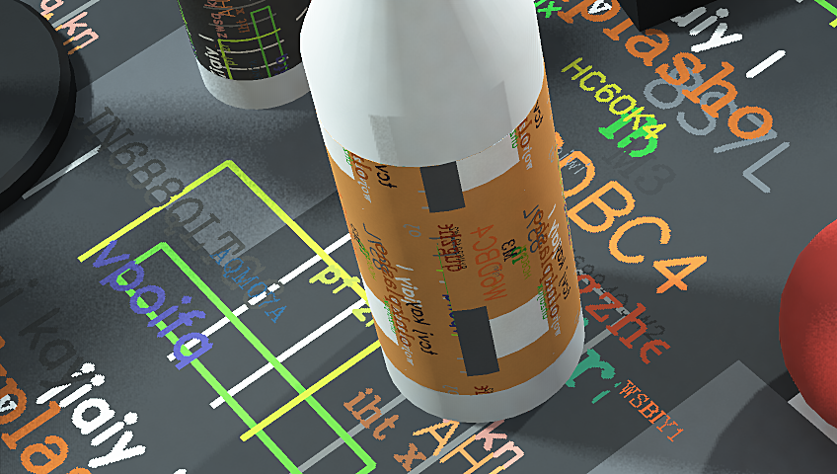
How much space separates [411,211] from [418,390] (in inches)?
3.64

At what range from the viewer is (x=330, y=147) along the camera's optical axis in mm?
608

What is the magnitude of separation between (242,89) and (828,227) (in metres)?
0.232

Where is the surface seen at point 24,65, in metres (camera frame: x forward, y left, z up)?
(0.793, 0.142, 0.062)

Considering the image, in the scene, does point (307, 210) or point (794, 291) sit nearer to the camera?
point (794, 291)

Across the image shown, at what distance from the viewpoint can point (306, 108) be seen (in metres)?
0.777

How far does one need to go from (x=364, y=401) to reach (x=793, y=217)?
0.152 m

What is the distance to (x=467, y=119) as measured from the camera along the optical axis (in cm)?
57.8

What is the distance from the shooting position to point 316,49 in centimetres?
58.3

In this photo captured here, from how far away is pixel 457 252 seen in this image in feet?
2.021

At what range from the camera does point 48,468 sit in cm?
69.4

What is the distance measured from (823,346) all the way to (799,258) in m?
0.034

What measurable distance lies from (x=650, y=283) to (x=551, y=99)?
9.0 cm

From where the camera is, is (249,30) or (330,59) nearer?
(330,59)

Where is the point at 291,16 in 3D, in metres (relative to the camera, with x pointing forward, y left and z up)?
(0.755, 0.044, 0.076)

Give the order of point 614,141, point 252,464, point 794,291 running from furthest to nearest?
point 614,141
point 252,464
point 794,291

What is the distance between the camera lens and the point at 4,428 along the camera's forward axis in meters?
0.707

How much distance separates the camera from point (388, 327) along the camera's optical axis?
66.1 centimetres

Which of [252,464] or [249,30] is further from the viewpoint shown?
[249,30]

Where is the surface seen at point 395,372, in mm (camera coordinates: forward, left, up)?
(684, 7, -42)

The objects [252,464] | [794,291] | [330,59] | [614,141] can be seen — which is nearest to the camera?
[330,59]

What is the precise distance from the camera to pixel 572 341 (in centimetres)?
67.9
